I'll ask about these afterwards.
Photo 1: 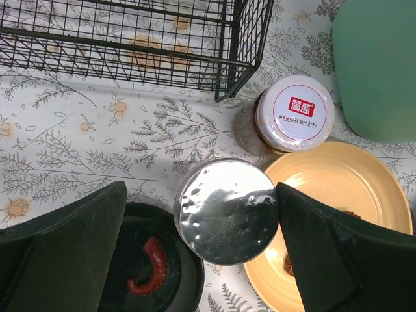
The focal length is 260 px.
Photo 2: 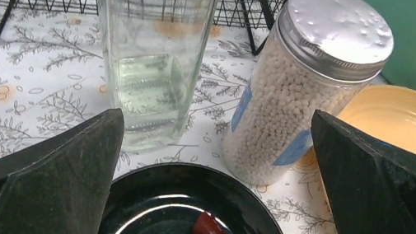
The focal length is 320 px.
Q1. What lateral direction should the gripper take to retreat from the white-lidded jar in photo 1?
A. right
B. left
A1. B. left

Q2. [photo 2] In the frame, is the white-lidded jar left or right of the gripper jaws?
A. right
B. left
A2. A. right

